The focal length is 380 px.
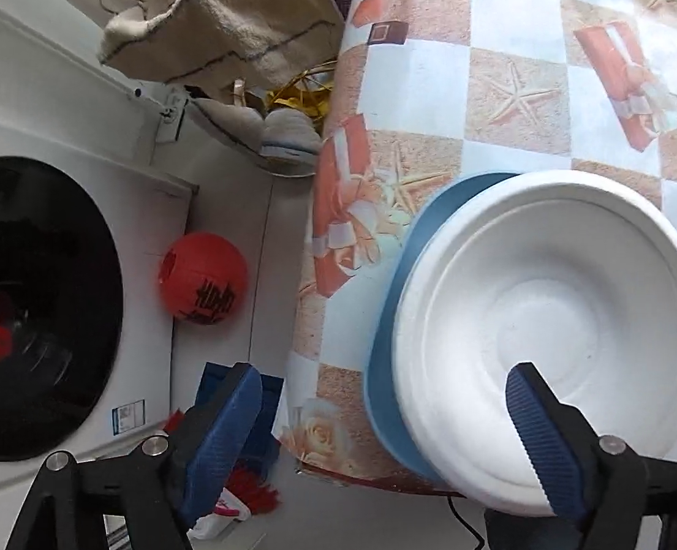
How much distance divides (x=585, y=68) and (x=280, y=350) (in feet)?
2.45

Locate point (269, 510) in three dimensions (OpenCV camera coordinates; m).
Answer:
(-0.185, 0.568, 0.780)

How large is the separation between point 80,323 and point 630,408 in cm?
77.8

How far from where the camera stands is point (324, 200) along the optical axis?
0.20 m

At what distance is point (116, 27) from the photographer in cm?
29.6

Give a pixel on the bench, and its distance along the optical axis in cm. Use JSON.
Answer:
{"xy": [521, 18], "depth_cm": 17.4}

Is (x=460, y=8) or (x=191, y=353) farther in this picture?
(x=191, y=353)

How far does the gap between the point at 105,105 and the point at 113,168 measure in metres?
0.23

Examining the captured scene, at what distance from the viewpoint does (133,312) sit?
750 millimetres

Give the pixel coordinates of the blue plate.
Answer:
[386,323]

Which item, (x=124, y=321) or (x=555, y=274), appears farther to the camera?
(x=124, y=321)

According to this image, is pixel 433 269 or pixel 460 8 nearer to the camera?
pixel 433 269

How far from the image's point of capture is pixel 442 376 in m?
0.15

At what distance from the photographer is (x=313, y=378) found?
19.9cm

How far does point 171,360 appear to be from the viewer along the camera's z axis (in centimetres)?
89.7

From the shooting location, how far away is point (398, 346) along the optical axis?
0.14m

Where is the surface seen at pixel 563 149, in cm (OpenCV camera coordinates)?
(11.9, -6.8, 16.7)

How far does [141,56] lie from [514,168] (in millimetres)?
408

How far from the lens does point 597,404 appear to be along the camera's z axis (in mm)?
143
